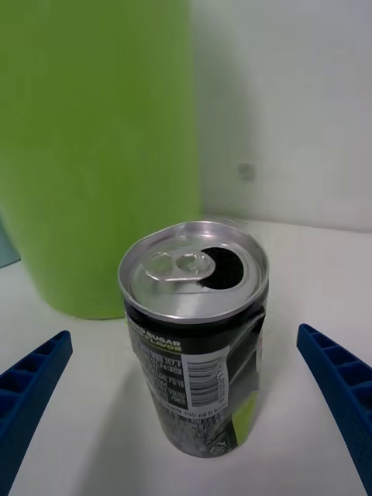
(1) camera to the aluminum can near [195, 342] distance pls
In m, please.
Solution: Roughly 0.091 m.
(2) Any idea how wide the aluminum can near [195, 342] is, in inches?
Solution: Approximately 1.9 in.
